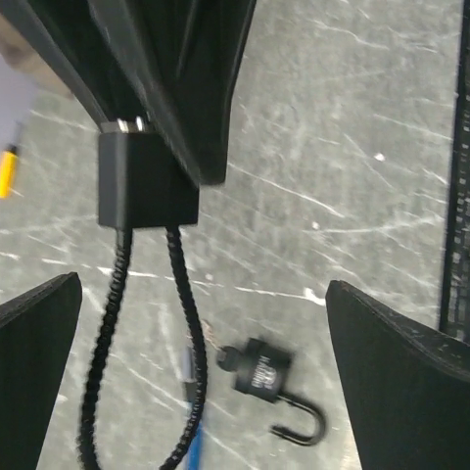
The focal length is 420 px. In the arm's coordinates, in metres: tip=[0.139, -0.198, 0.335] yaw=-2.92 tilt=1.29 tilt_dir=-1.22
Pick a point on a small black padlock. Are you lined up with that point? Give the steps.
Small black padlock: pixel (258, 364)
Going straight down, the gripper lands at: (343, 363)
Gap right in the picture ≈ -0.083 m
Gap up in the picture ≈ -0.001 m
Picture right, in the arm's axes = (cos(yaw), sin(yaw)) = (cos(-2.92), sin(-2.92)) = (-0.976, -0.220)
Picture up, in the arm's axes = (-sin(yaw), cos(yaw)) = (0.220, -0.976)
Move = gap right × picture right + gap up × picture up = -0.083 × (-0.976, -0.220) + (-0.001) × (0.220, -0.976) = (0.081, 0.019) m
Goal = tip + move = (0.139, -0.198) + (0.081, 0.019) = (0.220, -0.179) m
Distance to move = √(0.081² + 0.019²) = 0.083 m
Lined up (within 0.02 m)? 0.083 ≥ 0.02, so no
